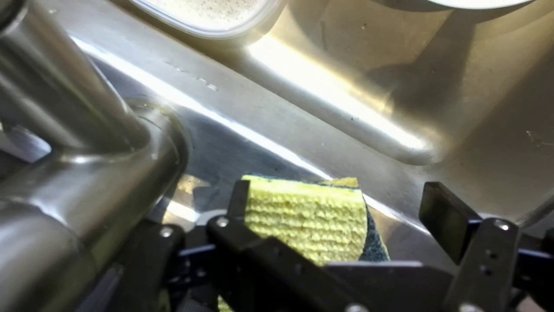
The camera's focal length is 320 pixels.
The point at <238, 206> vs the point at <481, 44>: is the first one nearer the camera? Yes
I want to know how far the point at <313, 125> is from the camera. 26.3 centimetres
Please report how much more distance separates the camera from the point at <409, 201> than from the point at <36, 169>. 11.0 centimetres
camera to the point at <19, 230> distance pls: 9.9 centimetres
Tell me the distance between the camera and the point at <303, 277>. 8.0 centimetres
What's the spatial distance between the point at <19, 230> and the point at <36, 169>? 3.6 centimetres
